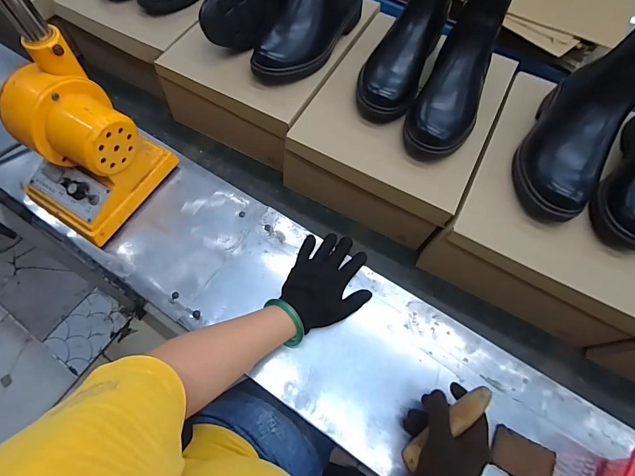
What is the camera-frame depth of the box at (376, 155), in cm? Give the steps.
Opposite edges: (494, 55), (412, 249)
Real size parallel to the image plane ≈ 35.6 cm
Size in the image = √((494 - 412)² + (249 - 55)²) = 211 px
Focal length ≈ 350 px
Depth = focal length × real size / size in the image = 350 × 35.6 / 211 = 59.1 cm
